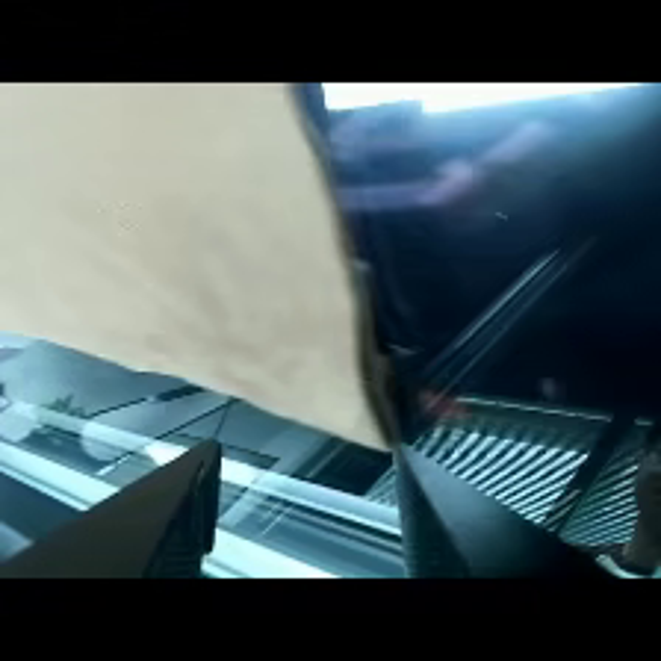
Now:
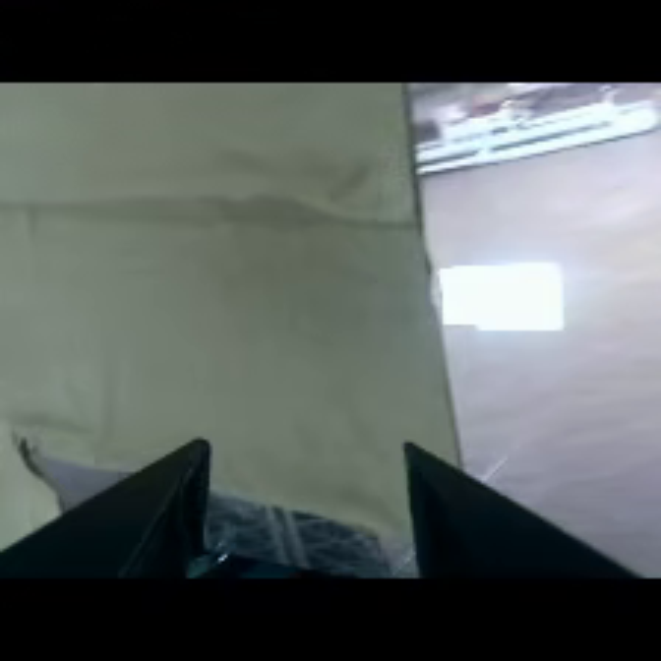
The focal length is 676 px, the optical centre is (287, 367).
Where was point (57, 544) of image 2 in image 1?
on the gripper
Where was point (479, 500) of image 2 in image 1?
on the gripper
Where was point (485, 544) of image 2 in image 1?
on the gripper
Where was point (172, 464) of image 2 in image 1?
on the gripper
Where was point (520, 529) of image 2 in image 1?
on the gripper
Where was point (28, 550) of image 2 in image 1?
on the gripper
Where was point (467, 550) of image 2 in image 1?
on the gripper
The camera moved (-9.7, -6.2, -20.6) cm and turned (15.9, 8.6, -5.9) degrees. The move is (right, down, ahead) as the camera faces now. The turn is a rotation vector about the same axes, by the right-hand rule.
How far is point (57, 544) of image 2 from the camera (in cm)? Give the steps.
Match in image 1: it moves with the camera, so can't triangulate
Estimated depth: about 10.8 cm
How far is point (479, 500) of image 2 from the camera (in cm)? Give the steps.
Match in image 1: it moves with the camera, so can't triangulate
Estimated depth: about 12.7 cm
